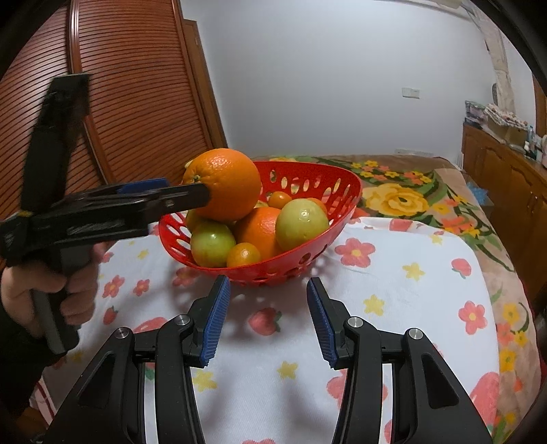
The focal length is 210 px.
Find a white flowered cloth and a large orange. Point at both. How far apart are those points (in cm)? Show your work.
White flowered cloth: at (268, 387), depth ≈ 14.8 cm
Large orange: at (230, 176), depth ≈ 18.6 cm
Gap in the image plane ≈ 19.3 cm
Depth gap = 18.6 − 14.8 = 3.8 cm
Total distance = √(gap in the image plane² + depth gap²) = √(19.3² + 3.8²) = 19.7 cm
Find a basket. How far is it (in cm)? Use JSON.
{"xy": [335, 185], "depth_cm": 26.9}
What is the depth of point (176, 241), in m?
0.237
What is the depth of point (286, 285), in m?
0.244
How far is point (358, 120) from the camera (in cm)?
163.7
